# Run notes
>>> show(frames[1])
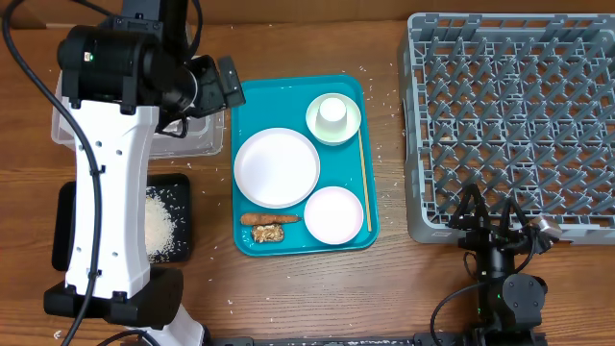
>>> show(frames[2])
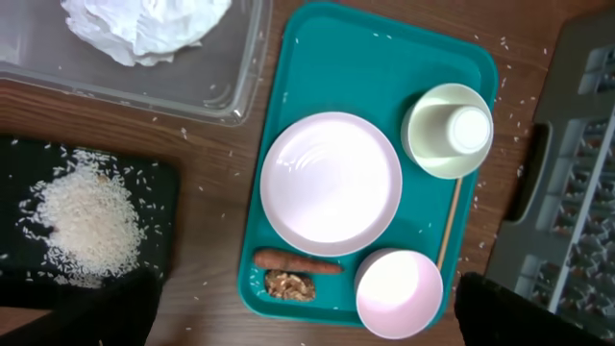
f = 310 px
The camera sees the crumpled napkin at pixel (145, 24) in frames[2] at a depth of 324 millimetres.
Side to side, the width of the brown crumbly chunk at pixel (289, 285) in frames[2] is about 32 millimetres.
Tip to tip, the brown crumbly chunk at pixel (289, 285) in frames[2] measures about 64 millimetres.
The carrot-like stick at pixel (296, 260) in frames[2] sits 404 millimetres from the camera.
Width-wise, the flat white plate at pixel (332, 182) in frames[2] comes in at 186 millimetres.
